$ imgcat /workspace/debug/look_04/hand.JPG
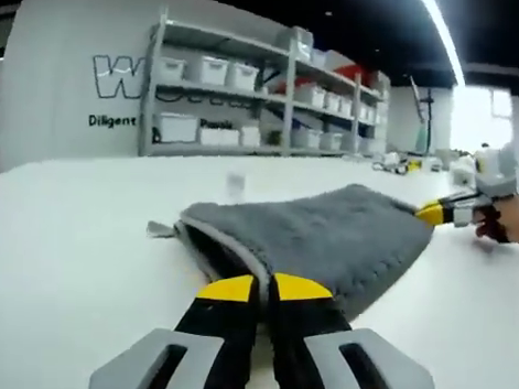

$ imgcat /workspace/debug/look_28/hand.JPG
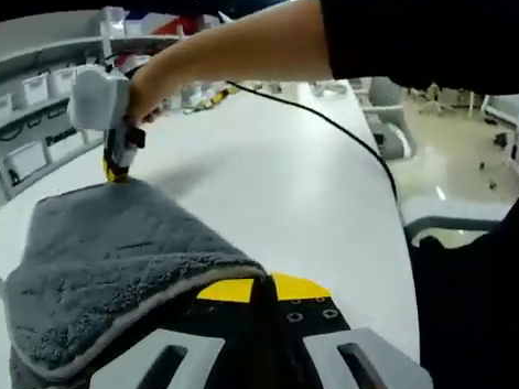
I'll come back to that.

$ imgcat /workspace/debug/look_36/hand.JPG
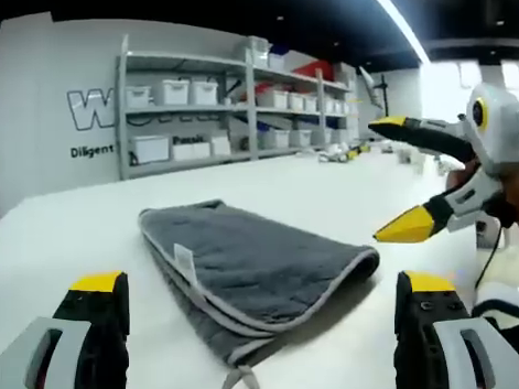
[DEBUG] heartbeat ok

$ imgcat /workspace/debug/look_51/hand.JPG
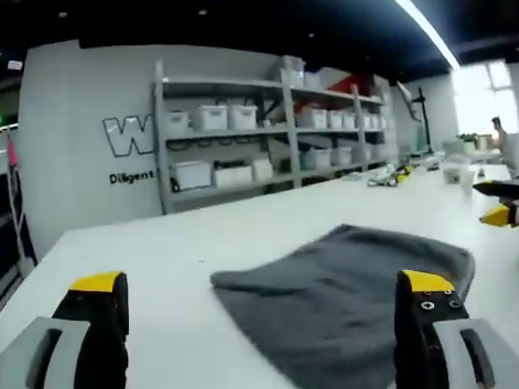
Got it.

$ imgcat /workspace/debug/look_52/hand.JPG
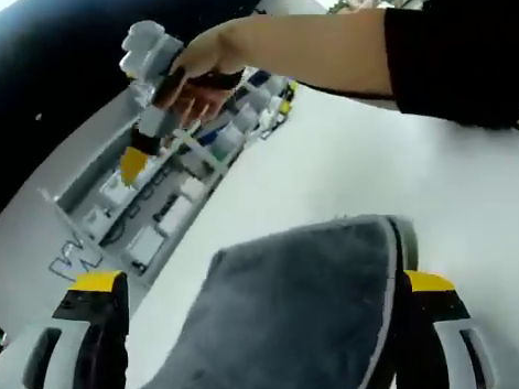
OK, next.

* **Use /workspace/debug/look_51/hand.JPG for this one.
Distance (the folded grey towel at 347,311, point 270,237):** 37 cm.
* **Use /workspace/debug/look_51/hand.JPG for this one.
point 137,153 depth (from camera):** 234 cm.
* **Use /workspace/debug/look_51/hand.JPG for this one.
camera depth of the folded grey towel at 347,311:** 27 cm.
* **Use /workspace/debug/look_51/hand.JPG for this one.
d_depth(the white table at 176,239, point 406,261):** 32 cm.
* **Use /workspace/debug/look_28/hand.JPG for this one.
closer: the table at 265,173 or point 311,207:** Point 311,207.
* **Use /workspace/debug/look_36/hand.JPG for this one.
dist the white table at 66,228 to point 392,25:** 479 cm.
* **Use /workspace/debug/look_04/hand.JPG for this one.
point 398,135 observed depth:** 503 cm.
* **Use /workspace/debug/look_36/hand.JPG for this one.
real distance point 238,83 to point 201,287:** 344 cm.
